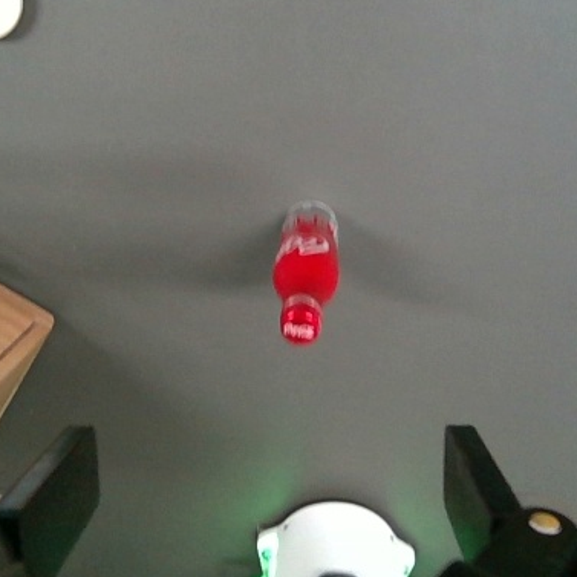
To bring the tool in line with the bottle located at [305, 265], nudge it right.
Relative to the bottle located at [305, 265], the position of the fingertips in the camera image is lower.
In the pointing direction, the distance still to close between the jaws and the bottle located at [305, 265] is 286 mm.
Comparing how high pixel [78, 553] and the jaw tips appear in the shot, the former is lower.
